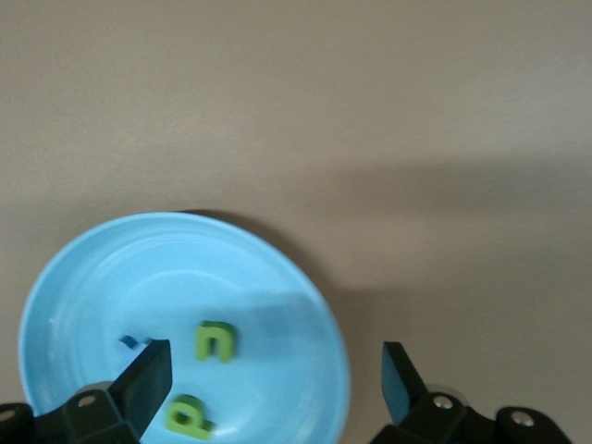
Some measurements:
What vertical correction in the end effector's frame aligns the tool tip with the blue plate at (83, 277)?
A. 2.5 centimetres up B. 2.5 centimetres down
A
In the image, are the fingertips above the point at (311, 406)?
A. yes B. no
A
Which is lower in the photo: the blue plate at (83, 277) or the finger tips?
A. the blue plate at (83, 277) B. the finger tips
B
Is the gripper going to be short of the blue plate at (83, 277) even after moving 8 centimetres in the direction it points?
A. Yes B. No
B
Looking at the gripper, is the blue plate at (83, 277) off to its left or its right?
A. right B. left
B
